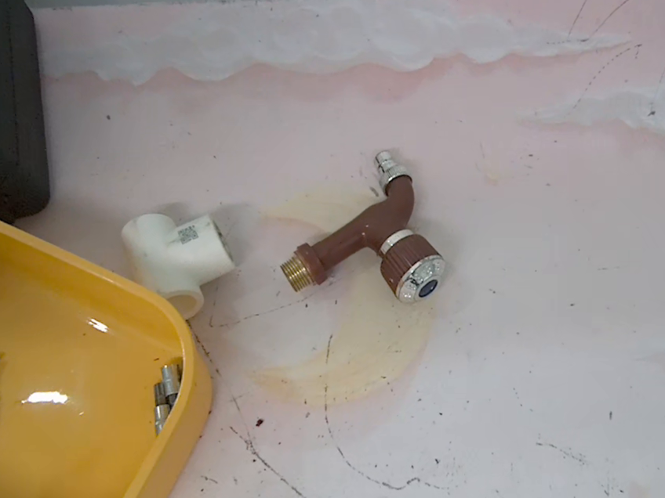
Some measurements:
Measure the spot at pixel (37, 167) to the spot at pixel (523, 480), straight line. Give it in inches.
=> 14.8 inches
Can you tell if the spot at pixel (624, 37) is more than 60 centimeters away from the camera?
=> no
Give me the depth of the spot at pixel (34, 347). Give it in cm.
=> 37.5 centimeters
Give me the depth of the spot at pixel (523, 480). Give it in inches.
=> 11.6 inches
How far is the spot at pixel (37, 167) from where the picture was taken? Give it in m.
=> 0.411 meters
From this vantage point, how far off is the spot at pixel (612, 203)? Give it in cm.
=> 36.6 centimeters
